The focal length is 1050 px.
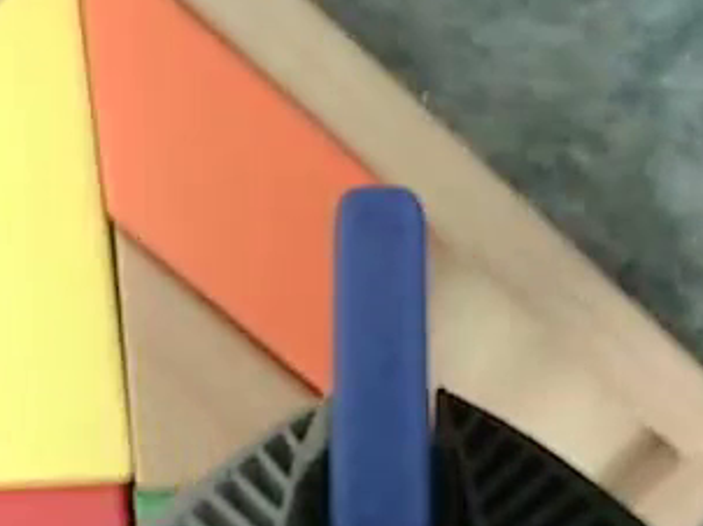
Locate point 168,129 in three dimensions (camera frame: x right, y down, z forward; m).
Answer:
(-0.022, -0.016, 0.130)

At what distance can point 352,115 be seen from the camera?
0.129m

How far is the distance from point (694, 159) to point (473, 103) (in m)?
0.030

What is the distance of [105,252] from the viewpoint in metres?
0.134

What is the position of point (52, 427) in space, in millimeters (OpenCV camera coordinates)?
(-38, 21, 139)

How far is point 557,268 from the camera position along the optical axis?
0.132 meters

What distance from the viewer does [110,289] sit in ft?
0.443

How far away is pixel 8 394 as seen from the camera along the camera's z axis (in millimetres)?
138

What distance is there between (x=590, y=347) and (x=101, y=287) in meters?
0.062

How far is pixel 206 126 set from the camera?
0.427 feet

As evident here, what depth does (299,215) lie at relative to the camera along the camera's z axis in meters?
0.132

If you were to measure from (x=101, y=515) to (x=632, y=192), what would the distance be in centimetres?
8.2

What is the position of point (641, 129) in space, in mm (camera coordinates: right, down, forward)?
(38, -18, 136)

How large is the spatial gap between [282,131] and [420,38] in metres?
0.022

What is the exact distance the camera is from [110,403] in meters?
0.138

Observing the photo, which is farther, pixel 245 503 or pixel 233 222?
pixel 233 222

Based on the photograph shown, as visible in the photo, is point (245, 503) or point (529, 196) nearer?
point (245, 503)

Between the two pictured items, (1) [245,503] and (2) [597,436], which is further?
(2) [597,436]

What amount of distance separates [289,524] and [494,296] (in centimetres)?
5.0

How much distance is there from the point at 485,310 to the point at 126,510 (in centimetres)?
5.4

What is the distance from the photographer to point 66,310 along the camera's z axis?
0.136 m
